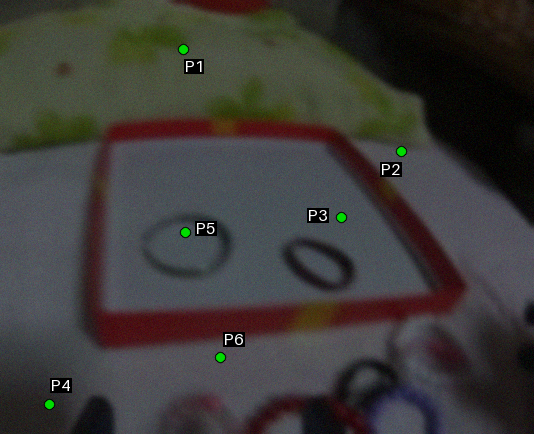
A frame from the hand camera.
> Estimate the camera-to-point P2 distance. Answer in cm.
about 55.9 centimeters
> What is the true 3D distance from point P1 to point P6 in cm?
about 36.8 centimeters
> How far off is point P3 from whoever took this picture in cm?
about 33.9 centimeters
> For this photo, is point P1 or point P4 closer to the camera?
point P4
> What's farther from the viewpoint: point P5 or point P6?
point P5
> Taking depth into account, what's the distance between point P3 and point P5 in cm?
about 14.3 centimeters
